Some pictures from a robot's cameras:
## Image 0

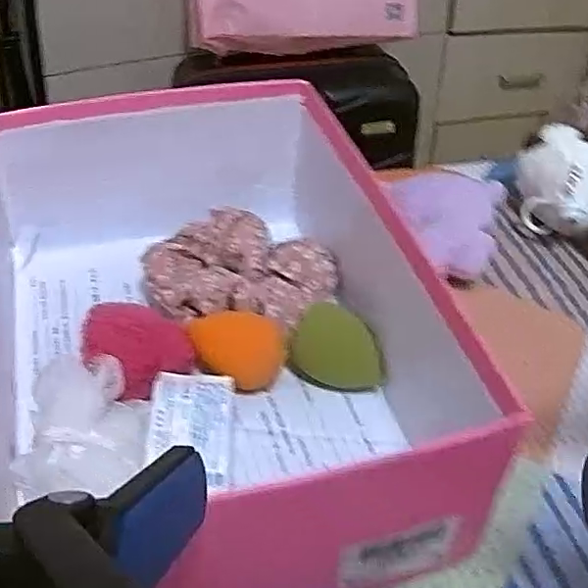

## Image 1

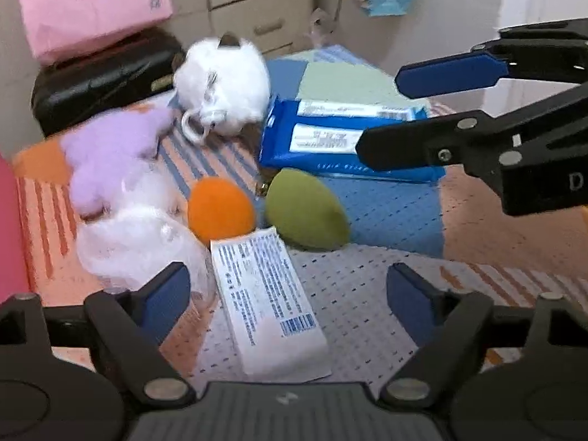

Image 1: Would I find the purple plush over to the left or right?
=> Left
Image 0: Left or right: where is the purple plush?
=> Right
